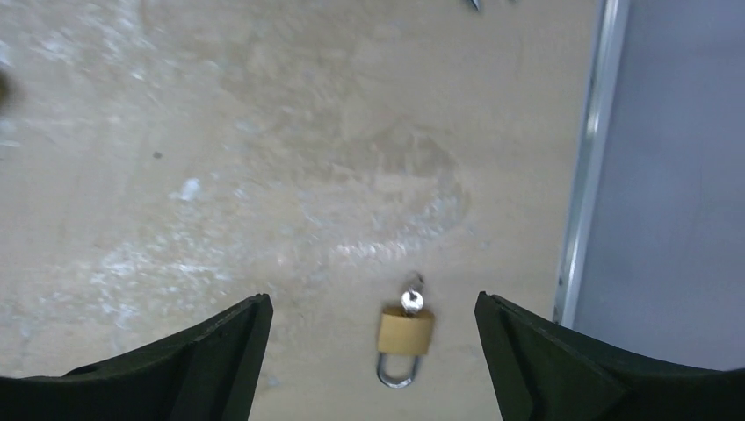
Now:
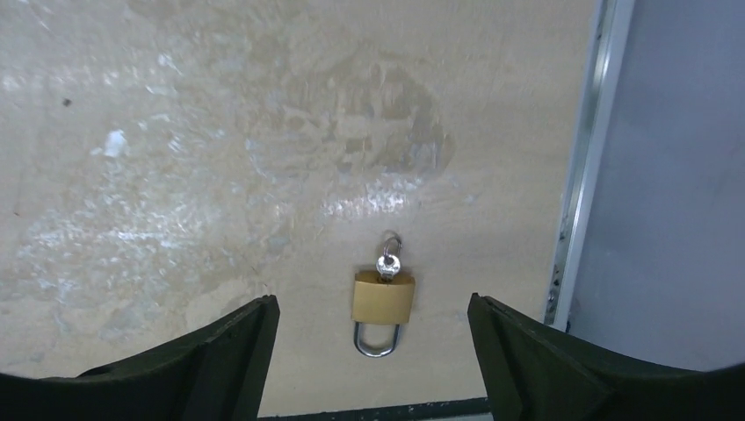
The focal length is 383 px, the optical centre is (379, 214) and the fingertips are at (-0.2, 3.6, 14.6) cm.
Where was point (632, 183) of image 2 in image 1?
[619, 235]
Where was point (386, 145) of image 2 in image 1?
[414, 198]
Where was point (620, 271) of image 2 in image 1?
[612, 313]
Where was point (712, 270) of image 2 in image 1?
[689, 310]
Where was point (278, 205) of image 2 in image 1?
[321, 246]
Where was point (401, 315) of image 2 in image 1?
[421, 347]
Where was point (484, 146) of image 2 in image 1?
[496, 202]
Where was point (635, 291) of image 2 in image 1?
[626, 330]
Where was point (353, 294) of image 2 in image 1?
[379, 327]
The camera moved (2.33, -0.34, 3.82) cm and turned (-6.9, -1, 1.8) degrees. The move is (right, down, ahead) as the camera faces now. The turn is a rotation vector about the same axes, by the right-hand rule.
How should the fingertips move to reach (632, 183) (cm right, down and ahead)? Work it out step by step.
In image 1: (619, 235)
Lens distortion: small
Corrected for the turn = (619, 235) rotated by (6.9, 1, -1.8) degrees = (629, 181)
Parallax in x = 629 - 632 = -3 px, too small to triangulate
Depth ≈ 22.0 cm
Right of the camera ≈ 14.7 cm
Down from the camera ≈ -1.8 cm
Offset = (right, down, depth) - fingertips = (14.7, -1.8, 22.0) - (-0.2, 3.6, 14.6) = (14.9, -5.4, 7.4) cm
Is that point where the fingertips would close? no
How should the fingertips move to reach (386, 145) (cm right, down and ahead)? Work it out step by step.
In image 1: (414, 198)
Lens distortion: small
Corrected for the turn = (414, 198) rotated by (6.9, 1, -1.8) degrees = (420, 150)
Parallax in x = 420 - 386 = 34 px
Pixels from centre = 420 - 379 = 41 px
Depth = (focal length * move right - pixels from centre * move ahead) / parallax = (383 * 2.33 - 41 * 3.82) / 34 = (892.39 - 156.62) / 34 = 735.77 / 34 = 21.6 cm
Right of the camera = (x - centre x) * depth / focal length = (386 - 379) * 21.6 / 383 = 0.4 cm
Down from the camera = (y - centre y) * depth / focal length = (145 - 214) * 21.6 / 383 = -3.9 cm
Offset = (right, down, depth) - fingertips = (0.4, -3.9, 21.6) - (-0.2, 3.6, 14.6) = (0.6, -7.5, 7.0) cm
Is that point where the fingertips would close? no
